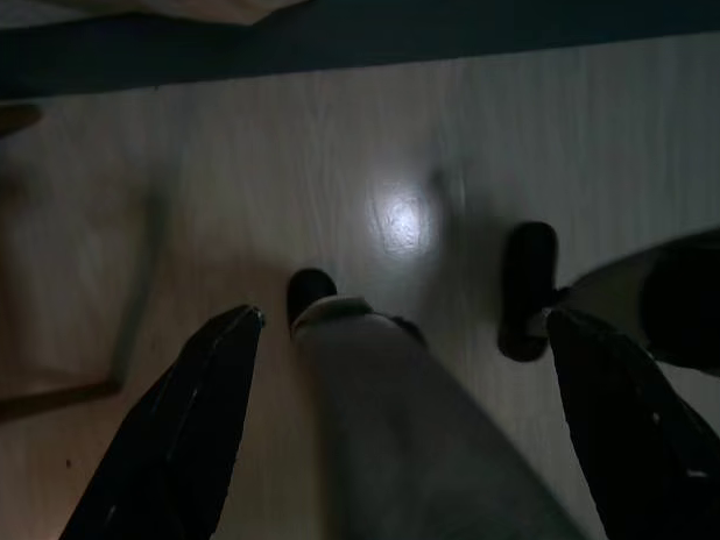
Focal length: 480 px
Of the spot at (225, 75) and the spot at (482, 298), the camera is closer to the spot at (225, 75).
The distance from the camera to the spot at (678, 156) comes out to 661 millimetres.
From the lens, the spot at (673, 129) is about 656 millimetres away.
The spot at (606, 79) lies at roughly 642 millimetres from the camera.
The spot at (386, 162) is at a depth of 625 millimetres.
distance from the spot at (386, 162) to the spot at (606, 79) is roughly 325 millimetres
